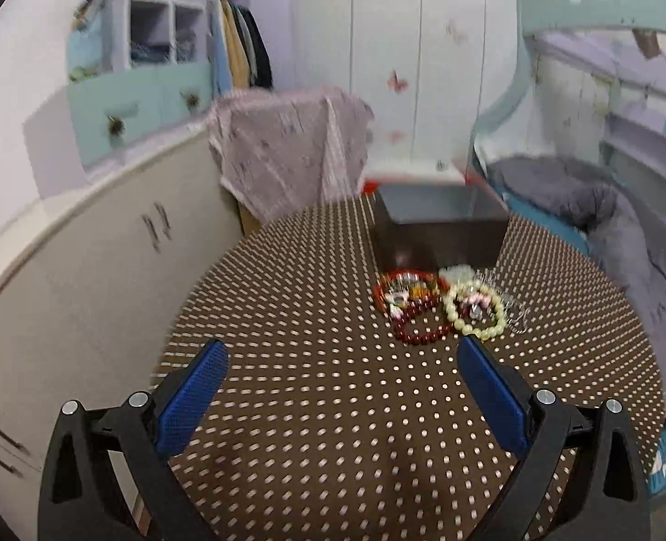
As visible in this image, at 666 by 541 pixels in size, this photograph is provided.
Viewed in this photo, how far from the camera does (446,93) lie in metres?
1.323

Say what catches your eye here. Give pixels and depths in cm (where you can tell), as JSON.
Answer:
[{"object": "dark red bead bracelet", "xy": [417, 327]}, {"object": "round table", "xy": [323, 417], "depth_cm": 22.0}, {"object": "cream bead bracelet", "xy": [475, 311]}, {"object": "dark open box", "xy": [440, 230], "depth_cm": 34.2}]

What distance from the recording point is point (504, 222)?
0.348m

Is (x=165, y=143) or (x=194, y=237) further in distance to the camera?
(x=194, y=237)

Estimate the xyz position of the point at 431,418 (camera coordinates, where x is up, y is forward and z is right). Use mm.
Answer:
(-128, 210, 84)

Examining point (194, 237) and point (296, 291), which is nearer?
point (296, 291)

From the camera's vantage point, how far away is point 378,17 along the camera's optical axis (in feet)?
3.669

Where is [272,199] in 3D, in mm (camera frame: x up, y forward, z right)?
(275, 1064, -235)

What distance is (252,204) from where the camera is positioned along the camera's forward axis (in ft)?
3.579

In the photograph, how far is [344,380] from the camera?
251 millimetres

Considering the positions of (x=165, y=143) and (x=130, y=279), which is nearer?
(x=130, y=279)

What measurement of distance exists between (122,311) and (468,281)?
76.5 cm

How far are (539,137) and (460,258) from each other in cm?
170.5

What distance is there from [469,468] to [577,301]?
0.328 meters

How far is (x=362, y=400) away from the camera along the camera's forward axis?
232 millimetres

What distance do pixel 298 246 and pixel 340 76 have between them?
139.6cm

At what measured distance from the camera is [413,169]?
1.613 meters

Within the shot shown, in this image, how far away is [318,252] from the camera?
45.3cm
